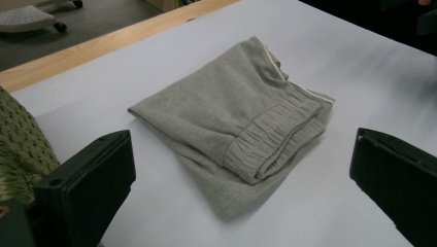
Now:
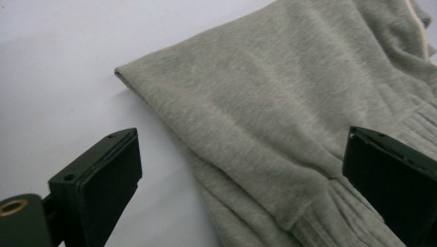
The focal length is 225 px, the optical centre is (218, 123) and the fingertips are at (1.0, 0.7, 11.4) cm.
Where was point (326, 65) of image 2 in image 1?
[232, 90]
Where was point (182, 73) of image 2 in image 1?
[162, 106]
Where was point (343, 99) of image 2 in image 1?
[239, 103]
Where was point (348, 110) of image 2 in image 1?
[242, 107]
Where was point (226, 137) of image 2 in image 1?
[186, 127]
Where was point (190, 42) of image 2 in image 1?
[164, 91]
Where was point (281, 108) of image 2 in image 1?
[211, 112]
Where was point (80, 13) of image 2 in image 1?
[100, 86]
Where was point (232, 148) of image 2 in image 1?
[189, 131]
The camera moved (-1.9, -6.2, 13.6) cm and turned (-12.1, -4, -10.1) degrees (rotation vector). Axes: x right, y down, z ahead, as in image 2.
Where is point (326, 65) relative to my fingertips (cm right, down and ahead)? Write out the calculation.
Match in image 1: (232, 90)
Lens distortion: small
Without the rotation = (232, 90) rotated by (12.1, 4, 10.1) degrees = (259, 44)
Shift in x = 259 - 326 = -67 px
Pixels from centre = 259 - 218 = 41 px
Depth = (focal length * move right - pixels from centre * move ahead) / shift = (225 * (-1.9) - 41 * 13.6) / (-67) = (-427.5 - 557.6) / (-67) = -985.1 / (-67) = 14.7 cm
Right of the camera = (x - centre x) * depth / focal length = (326 - 218) * 14.7 / 225 = 7.1 cm
Down from the camera = (y - centre y) * depth / focal length = (65 - 123) * 14.7 / 225 = -3.8 cm
From the fingertips = (right, down, depth) - fingertips = (7.1, -3.8, 14.7) - (1.0, 0.7, 11.4) = (6.1, -4.5, 3.3) cm
Between the fingers? no
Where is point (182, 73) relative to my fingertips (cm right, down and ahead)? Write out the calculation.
Match in image 1: (162, 106)
Lens distortion: small
Without the rotation = (162, 106) rotated by (12.1, 4, 10.1) degrees = (185, 49)
Shift in y = 49 - 73 = -24 px
Pixels from centre = 49 - 123 = -74 px
Depth = (focal length * move down - pixels from centre * move ahead) / shift = (225 * (-6.2) - (-74) * 13.6) / (-24) = (-1395 - (-1006.4)) / (-24) = -388.6 / (-24) = 16.2 cm
Right of the camera = (x - centre x) * depth / focal length = (182 - 218) * 16.2 / 225 = -2.6 cm
Down from the camera = (y - centre y) * depth / focal length = (73 - 123) * 16.2 / 225 = -3.6 cm
From the fingertips = (right, down, depth) - fingertips = (-2.6, -3.6, 16.2) - (1.0, 0.7, 11.4) = (-3.6, -4.3, 4.8) cm
Between the fingers? no
